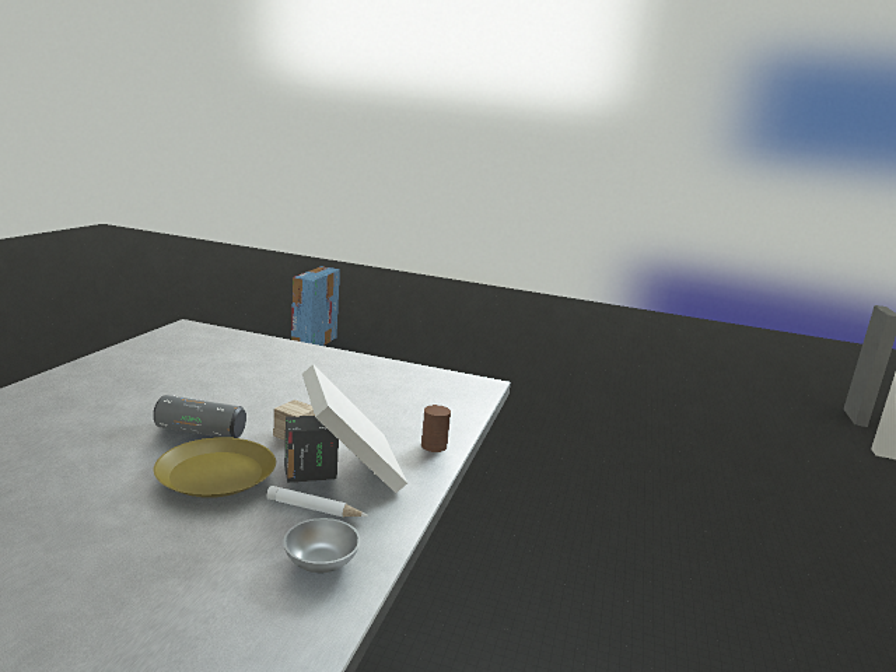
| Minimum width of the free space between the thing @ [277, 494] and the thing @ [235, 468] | 1.7 cm |
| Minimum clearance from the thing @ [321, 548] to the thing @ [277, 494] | 4.8 cm |
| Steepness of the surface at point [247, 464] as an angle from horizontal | 2° |
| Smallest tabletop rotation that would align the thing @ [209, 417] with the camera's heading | 83° |
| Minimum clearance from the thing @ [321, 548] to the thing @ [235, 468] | 12.5 cm |
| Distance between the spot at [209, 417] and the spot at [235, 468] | 11.1 cm |
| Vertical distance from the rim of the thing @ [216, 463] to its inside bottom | 1.5 cm |
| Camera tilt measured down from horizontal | 18° |
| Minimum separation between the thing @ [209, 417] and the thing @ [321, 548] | 28.1 cm |
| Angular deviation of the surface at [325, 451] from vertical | 0° |
